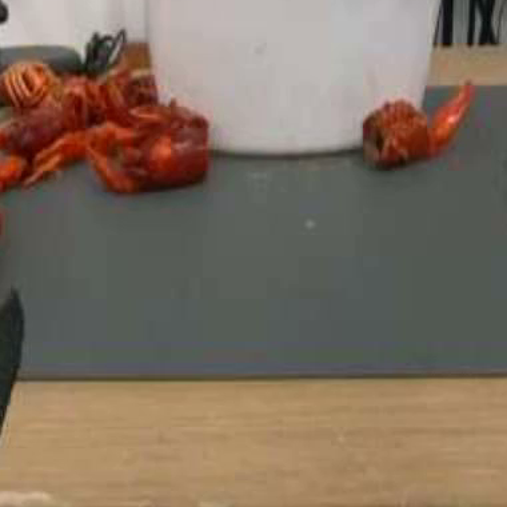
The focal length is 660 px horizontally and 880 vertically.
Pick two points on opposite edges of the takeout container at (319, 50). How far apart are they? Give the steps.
Actual size ~ 17.8 cm
Edges: (151, 58), (431, 45)
Apparent size = sqrt((431 - 151)**2 + (58 - 45)**2) = 280 px
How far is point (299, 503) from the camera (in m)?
0.162
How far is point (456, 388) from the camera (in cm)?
19.9
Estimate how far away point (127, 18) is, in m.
0.734
